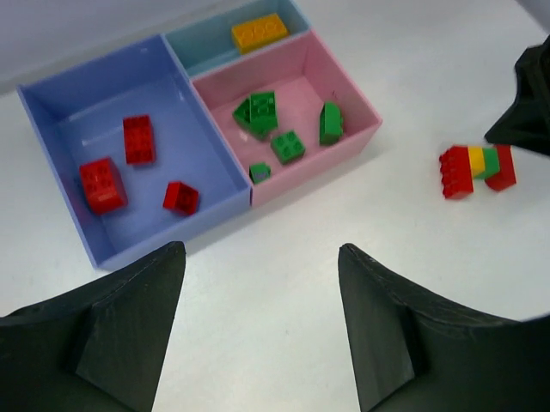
Does the camera see point (363, 362) from a shorter distance than the yellow brick at (259, 31)?
(A) No
(B) Yes
(B) Yes
What depth would a depth sensor at the camera report for the white table at (464, 249)?
(A) 117.1 cm
(B) 41.2 cm
(C) 69.4 cm
(B) 41.2 cm
Is the pink tray at (301, 94) less than 110 cm from the camera?
(A) Yes
(B) No
(A) Yes
Give the depth of the blue tray at (86, 120) relative to the camera.
(A) 22.8 cm
(B) 79.2 cm
(C) 147.7 cm
(D) 42.5 cm
(D) 42.5 cm
What's the depth of the teal tray at (202, 43) in this frame?
(A) 42.8 cm
(B) 66.8 cm
(A) 42.8 cm
What's the camera's distance to point (490, 27)?
(A) 52.3 cm
(B) 215.1 cm
(C) 106.1 cm
(A) 52.3 cm
